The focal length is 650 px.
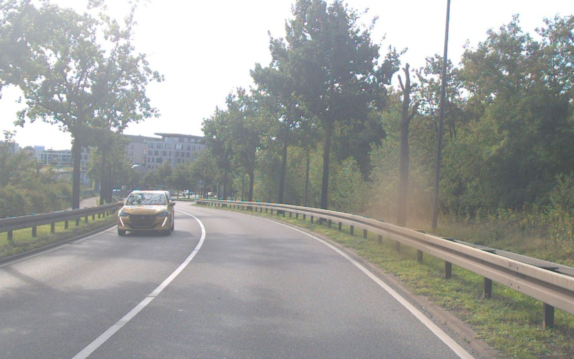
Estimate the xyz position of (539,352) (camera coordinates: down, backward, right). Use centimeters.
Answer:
(152, -588, 233)

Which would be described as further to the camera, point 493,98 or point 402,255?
point 493,98

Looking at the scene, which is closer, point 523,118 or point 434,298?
point 434,298

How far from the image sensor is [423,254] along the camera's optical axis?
42.4 ft

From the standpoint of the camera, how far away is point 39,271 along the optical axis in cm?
1285

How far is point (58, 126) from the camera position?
89.5 feet

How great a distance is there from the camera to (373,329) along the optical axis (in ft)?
23.9

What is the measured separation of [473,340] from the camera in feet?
21.6

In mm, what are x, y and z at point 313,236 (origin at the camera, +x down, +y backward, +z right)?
(1780, -21603, 879)

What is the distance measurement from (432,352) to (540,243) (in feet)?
38.0

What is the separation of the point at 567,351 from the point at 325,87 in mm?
23582

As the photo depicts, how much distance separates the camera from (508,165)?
33525 millimetres

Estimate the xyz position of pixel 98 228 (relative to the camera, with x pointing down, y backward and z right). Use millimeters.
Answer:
(1730, -24603, -6943)

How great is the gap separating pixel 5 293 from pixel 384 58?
21.6m

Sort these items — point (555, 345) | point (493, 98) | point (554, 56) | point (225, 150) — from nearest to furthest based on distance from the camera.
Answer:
point (555, 345) → point (554, 56) → point (493, 98) → point (225, 150)

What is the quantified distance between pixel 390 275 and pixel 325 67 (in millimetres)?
18547

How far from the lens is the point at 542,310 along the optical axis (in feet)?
25.3

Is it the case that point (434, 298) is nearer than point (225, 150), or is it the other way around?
point (434, 298)

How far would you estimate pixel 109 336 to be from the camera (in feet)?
23.2

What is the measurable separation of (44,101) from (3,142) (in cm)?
2066

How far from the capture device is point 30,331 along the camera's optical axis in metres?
7.47

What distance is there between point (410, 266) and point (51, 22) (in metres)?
10.1

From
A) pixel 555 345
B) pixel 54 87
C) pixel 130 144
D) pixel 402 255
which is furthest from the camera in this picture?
pixel 130 144
